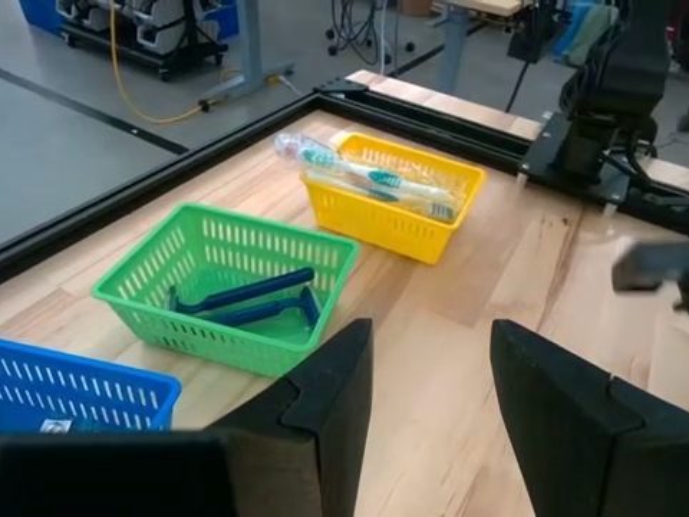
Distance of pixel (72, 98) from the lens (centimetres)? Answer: 265.1 centimetres
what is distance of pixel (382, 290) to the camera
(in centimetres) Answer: 40.4 centimetres
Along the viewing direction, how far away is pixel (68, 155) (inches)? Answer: 86.8 inches
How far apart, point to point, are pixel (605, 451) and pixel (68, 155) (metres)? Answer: 2.537 metres
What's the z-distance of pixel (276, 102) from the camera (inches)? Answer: 109.2 inches
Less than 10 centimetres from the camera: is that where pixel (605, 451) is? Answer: yes
